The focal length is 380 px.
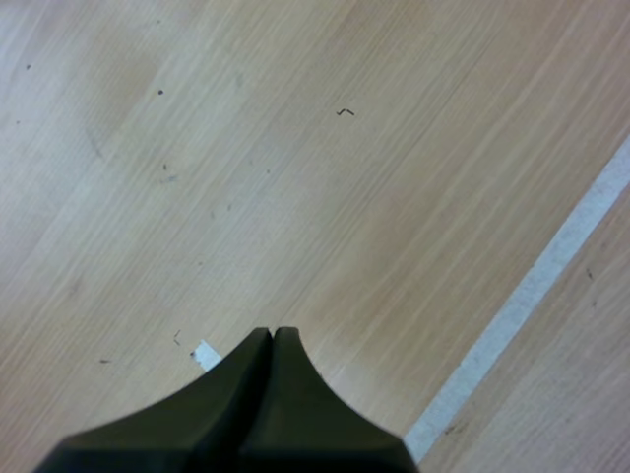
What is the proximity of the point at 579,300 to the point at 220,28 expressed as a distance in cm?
24.9

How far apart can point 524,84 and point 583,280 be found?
10.1cm

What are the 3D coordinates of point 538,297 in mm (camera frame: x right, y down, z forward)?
(104, 27, 179)

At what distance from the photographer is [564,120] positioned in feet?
0.61

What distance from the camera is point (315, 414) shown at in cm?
6.6

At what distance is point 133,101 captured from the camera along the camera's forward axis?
24.3 centimetres

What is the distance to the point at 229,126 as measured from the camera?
225 mm

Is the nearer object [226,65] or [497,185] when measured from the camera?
[497,185]

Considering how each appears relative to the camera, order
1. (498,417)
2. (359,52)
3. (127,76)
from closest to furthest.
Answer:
(498,417), (359,52), (127,76)

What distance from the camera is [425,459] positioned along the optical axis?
0.599 feet

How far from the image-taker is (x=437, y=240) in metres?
0.19

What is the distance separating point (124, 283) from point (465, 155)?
0.680ft

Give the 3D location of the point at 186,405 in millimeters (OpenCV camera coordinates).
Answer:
(-23, 29, 67)

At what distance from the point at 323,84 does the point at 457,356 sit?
0.529 ft

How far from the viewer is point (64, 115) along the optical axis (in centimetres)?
25.5

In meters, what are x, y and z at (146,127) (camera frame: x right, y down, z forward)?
(-0.109, -0.071, 0.239)

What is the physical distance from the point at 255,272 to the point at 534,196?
0.485 feet

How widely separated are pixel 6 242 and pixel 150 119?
131 mm

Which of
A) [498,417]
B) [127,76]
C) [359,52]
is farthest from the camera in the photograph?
[127,76]

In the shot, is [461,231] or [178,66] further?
[178,66]

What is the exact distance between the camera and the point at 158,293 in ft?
0.73

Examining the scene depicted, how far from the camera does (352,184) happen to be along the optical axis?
0.20 meters

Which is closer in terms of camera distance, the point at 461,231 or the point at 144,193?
the point at 461,231
